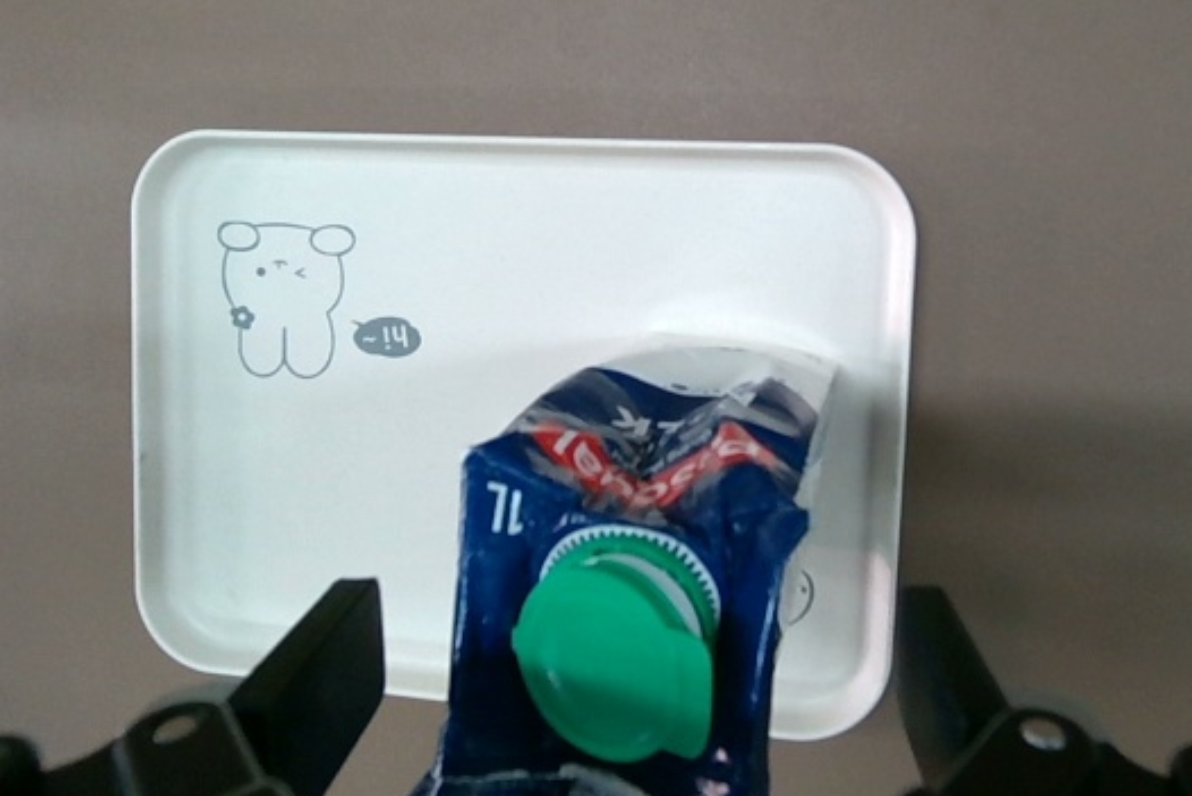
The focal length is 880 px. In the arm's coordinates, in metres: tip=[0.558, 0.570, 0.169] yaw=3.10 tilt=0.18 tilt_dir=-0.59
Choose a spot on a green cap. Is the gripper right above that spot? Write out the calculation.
Green cap: pixel (615, 633)
Spot straight below the gripper: (650, 606)
Gap right in the picture ≈ 0.003 m
Gap up in the picture ≈ 0.012 m, ignoring height (the point only appears below the landing spot because of the viewpoint)
Picture right, in the arm's axes = (cos(yaw), sin(yaw)) = (cos(3.10), sin(3.10)) = (-0.999, 0.042)
Picture up, in the arm's axes = (-sin(yaw), cos(yaw)) = (-0.042, -0.999)
Move = gap right × picture right + gap up × picture up = 0.003 × (-0.999, 0.042) + 0.012 × (-0.042, -0.999) = (-0.004, -0.012) m
Target = tip + move = (0.558, 0.570) + (-0.004, -0.012) = (0.554, 0.558) m
Length of the move = √((-0.004)² + (-0.012)²) = 0.013 m
Lined up (within 0.02 m)? 0.013 < 0.02, so yes
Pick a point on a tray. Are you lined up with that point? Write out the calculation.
Tray: pixel (458, 271)
Spot straight below the gripper: (650, 606)
Gap right in the picture ≈ -0.111 m
Gap up in the picture ≈ 0.062 m
Picture right, in the arm's axes = (cos(yaw), sin(yaw)) = (cos(3.10), sin(3.10)) = (-0.999, 0.042)
Picture up, in the arm's axes = (-sin(yaw), cos(yaw)) = (-0.042, -0.999)
Move = gap right × picture right + gap up × picture up = -0.111 × (-0.999, 0.042) + 0.062 × (-0.042, -0.999) = (0.108, -0.067) m
Target = tip + move = (0.558, 0.570) + (0.108, -0.067) = (0.666, 0.503) m
Length of the move = √(0.108² + (-0.067)²) = 0.127 m
Lined up (within 0.02 m)? 0.127 ≥ 0.02, so no
